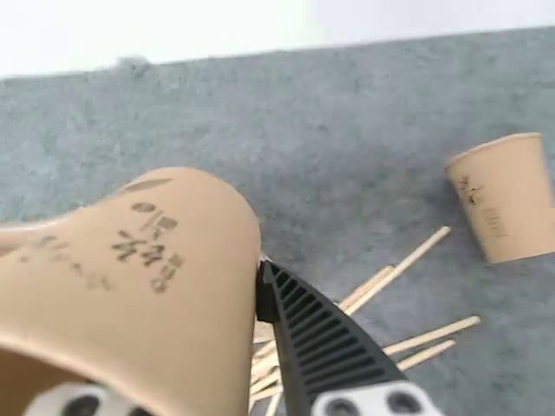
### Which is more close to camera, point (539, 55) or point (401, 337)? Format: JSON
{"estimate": "point (401, 337)"}

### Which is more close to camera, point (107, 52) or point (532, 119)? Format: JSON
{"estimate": "point (532, 119)"}

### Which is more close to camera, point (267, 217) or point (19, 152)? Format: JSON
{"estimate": "point (267, 217)"}

